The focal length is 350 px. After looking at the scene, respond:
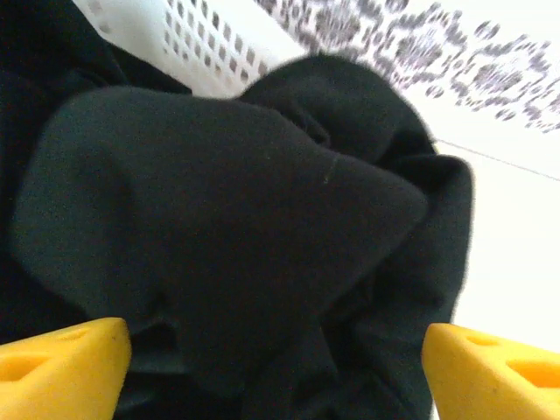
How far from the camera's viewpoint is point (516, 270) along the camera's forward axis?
26.9cm

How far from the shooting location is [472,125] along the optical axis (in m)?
0.285

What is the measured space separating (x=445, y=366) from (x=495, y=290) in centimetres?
22.1

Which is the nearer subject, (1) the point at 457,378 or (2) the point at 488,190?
(1) the point at 457,378

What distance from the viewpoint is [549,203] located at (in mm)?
295

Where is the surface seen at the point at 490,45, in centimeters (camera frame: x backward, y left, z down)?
(-21.9, -13.9, -10.8)

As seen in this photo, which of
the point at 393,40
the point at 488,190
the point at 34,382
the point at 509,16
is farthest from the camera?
the point at 488,190

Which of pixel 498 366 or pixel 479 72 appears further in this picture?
pixel 479 72

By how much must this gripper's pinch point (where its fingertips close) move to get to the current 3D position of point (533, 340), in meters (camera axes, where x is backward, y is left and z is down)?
(-0.158, -0.191, 0.060)

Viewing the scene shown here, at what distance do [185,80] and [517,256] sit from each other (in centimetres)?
29.2

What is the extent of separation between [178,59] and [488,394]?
25.0cm

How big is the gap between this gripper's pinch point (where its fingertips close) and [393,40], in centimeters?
22.2

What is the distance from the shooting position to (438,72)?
247mm

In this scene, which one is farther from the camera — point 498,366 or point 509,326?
point 509,326

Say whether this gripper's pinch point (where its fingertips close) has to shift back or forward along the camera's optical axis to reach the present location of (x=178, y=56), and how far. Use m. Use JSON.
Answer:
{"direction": "forward", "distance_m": 0.146}

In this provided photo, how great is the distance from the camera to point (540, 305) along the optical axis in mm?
262

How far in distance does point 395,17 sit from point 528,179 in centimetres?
19.4

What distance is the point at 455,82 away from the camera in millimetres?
252

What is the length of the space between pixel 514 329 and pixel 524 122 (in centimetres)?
15.9

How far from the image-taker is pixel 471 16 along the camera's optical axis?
206mm

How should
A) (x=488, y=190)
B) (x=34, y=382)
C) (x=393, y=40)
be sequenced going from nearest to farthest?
(x=34, y=382)
(x=393, y=40)
(x=488, y=190)

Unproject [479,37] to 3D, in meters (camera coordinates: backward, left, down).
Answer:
(-0.216, -0.131, -0.112)

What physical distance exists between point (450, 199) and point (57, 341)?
4.73 inches

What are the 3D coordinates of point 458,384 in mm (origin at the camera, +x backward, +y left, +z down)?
(-77, -42, 39)

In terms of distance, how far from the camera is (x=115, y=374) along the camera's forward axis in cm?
8.7

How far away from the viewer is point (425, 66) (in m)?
0.246

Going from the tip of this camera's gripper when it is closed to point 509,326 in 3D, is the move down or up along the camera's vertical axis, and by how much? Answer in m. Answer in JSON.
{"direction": "down", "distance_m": 0.050}
